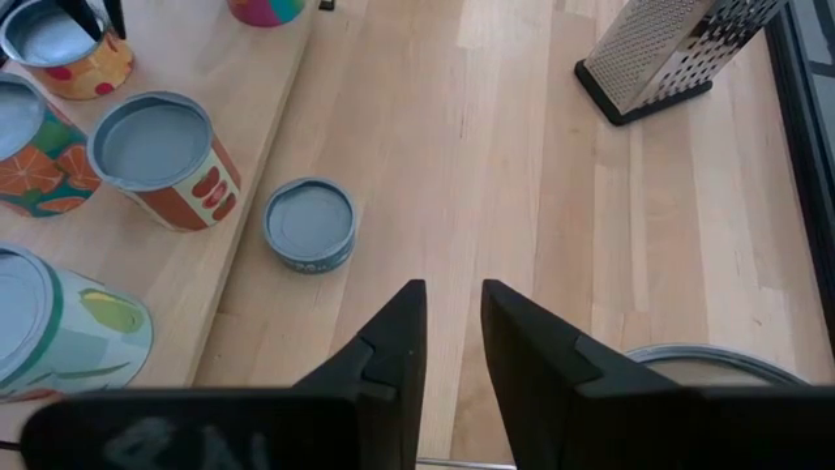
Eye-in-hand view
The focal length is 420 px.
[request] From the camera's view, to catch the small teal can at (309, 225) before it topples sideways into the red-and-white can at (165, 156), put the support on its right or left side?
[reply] left
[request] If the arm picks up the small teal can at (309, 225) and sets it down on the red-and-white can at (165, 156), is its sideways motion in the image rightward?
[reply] no
